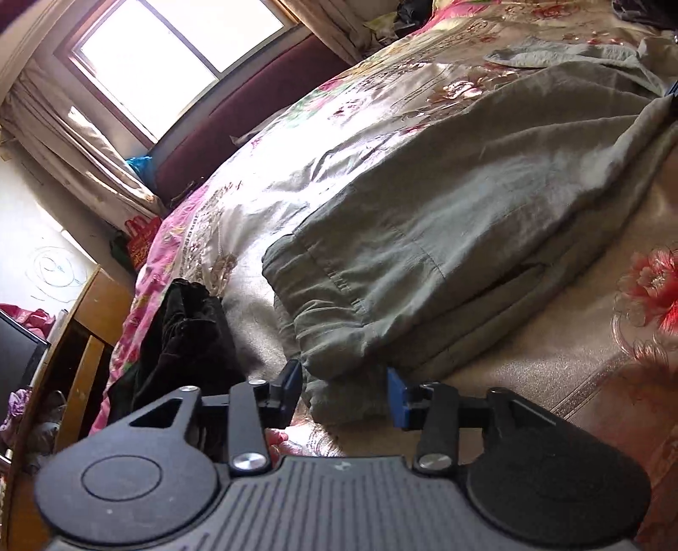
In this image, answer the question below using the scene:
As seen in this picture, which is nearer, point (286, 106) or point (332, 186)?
point (332, 186)

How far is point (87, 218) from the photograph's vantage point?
5.742 ft

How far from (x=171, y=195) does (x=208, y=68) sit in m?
1.004

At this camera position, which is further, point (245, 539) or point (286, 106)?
point (286, 106)

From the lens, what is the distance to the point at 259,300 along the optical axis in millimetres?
312

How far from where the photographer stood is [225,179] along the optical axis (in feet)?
2.900

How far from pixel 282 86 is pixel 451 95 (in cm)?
184.1

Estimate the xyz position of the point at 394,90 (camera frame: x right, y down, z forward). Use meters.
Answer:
(0.107, -0.400, 0.522)

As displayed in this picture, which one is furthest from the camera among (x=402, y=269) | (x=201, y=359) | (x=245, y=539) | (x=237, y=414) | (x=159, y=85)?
(x=159, y=85)

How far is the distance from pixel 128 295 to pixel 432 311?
4.742 feet

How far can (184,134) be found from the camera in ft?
6.038

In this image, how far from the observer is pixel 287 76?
171.5 cm

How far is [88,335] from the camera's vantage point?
927mm

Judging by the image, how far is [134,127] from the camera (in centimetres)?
169.6

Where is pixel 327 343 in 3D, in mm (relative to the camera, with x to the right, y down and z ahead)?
(-6, 25, 158)

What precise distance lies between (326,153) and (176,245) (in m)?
0.555

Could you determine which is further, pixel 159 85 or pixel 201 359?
pixel 159 85

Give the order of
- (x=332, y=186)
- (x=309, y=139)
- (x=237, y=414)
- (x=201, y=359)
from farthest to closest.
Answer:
(x=309, y=139)
(x=332, y=186)
(x=201, y=359)
(x=237, y=414)

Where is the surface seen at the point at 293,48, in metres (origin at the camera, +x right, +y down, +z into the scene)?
(-0.319, -1.672, 1.650)

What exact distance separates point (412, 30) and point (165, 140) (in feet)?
5.878

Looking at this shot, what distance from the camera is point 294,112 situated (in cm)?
99.1

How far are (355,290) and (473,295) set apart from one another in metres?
0.068

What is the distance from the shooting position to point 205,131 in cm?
178.2
